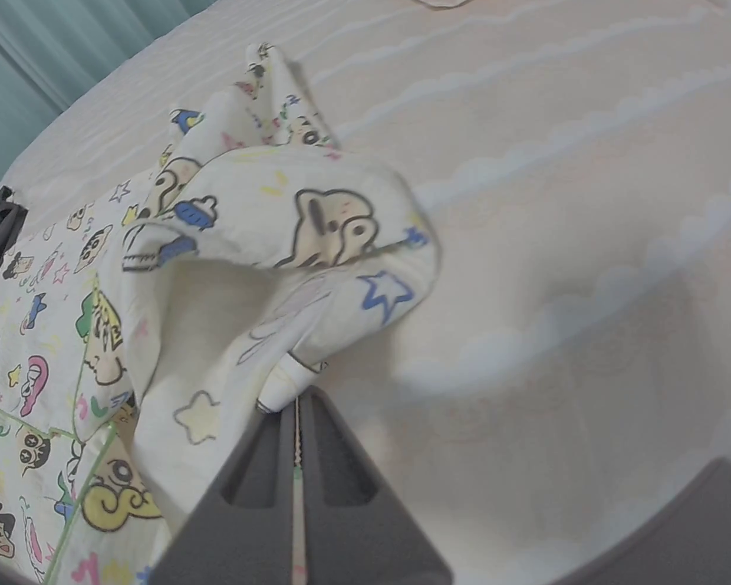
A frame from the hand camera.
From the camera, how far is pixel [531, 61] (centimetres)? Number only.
16.7
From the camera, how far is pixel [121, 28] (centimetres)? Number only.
69.5
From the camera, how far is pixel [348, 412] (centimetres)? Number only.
11.6
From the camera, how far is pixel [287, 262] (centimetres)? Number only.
11.0
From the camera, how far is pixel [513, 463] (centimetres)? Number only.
9.8
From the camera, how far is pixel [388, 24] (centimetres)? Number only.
22.4
